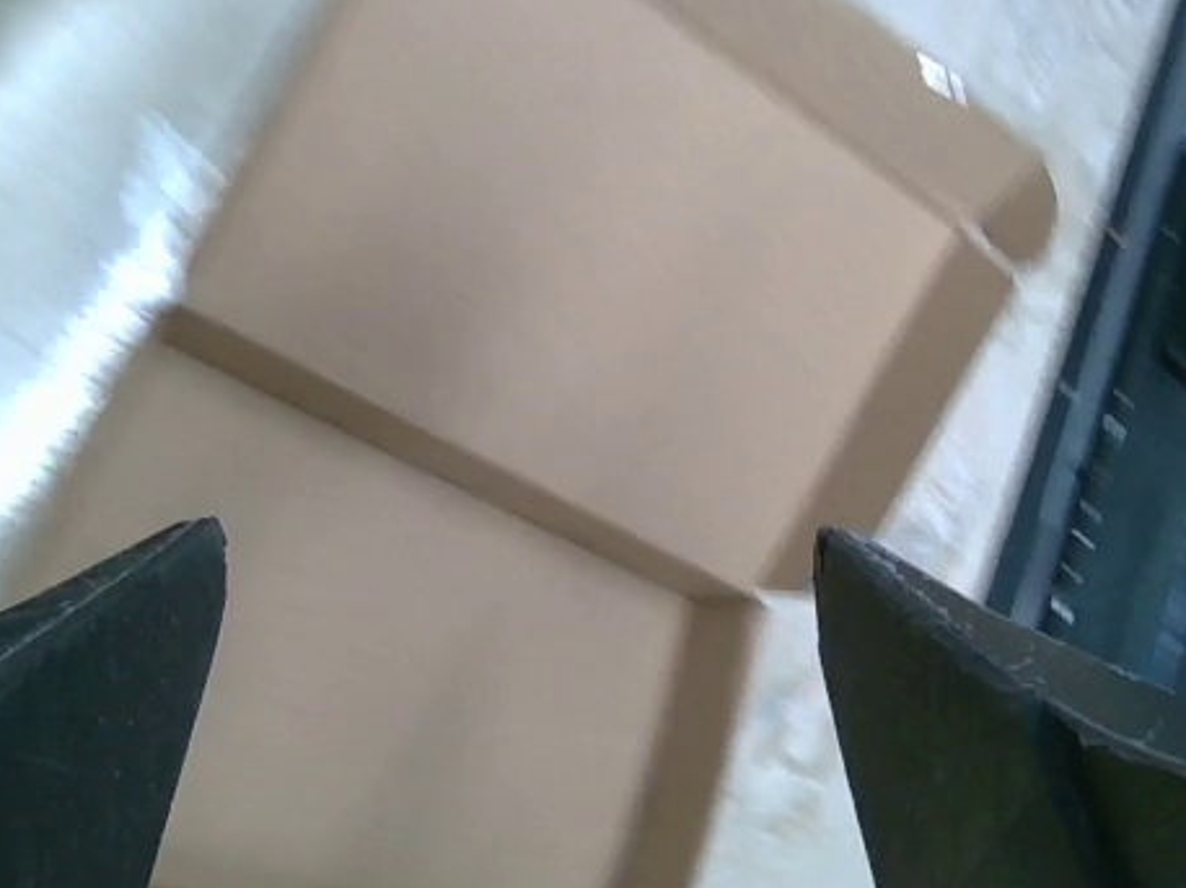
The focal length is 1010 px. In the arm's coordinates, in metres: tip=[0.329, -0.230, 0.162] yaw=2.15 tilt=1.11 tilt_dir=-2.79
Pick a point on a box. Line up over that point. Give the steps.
Box: pixel (609, 223)
Going straight down, the gripper lands at: (312, 572)
Error right in the picture ≈ 0.066 m
Error up in the picture ≈ 0.095 m
Picture right, in the arm's axes = (cos(yaw), sin(yaw)) = (cos(2.15), sin(2.15)) = (-0.547, 0.837)
Picture up, in the arm's axes = (-sin(yaw), cos(yaw)) = (-0.837, -0.547)
Move = error right × picture right + error up × picture up = 0.066 × (-0.547, 0.837) + 0.095 × (-0.837, -0.547) = (-0.116, 0.003) m
New position = tip + move = (0.329, -0.230) + (-0.116, 0.003) = (0.213, -0.227) m
Distance to move = √((-0.116)² + 0.003²) = 0.116 m
Lined up to begin with (within 0.02 m)? 0.116 ≥ 0.02, so no
